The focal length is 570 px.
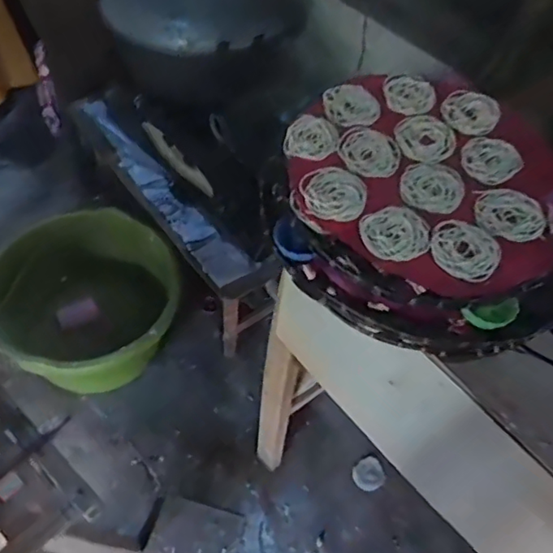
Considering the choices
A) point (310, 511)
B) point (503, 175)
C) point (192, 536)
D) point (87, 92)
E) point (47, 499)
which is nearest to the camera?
point (47, 499)

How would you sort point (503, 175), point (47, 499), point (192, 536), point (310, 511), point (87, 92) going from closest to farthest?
point (47, 499) < point (503, 175) < point (192, 536) < point (310, 511) < point (87, 92)

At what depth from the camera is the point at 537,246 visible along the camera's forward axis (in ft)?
2.064

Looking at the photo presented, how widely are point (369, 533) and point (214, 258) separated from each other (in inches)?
30.33

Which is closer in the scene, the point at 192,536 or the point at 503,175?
the point at 503,175

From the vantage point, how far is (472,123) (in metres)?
0.730

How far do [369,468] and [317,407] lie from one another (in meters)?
0.212

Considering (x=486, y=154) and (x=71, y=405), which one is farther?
(x=71, y=405)

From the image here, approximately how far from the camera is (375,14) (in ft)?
4.558

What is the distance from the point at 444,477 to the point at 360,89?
532 mm

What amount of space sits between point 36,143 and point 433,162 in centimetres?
163.2

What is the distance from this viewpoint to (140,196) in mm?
1443

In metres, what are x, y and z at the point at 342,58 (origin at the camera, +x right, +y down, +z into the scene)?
(0.165, -0.547, 1.433)

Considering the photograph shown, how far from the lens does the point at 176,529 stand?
4.162ft

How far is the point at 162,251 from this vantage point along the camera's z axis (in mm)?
1606

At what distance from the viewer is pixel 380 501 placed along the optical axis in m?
1.433

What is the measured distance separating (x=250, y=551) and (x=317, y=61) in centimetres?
122.3

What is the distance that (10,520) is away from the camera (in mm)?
551

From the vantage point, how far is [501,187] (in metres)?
0.682

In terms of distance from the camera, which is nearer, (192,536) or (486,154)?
(486,154)

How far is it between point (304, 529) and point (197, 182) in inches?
34.75

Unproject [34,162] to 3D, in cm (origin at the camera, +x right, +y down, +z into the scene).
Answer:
(-84.6, -39.8, 199.5)

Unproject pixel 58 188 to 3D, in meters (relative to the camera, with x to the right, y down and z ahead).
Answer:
(-0.781, -0.315, 2.049)
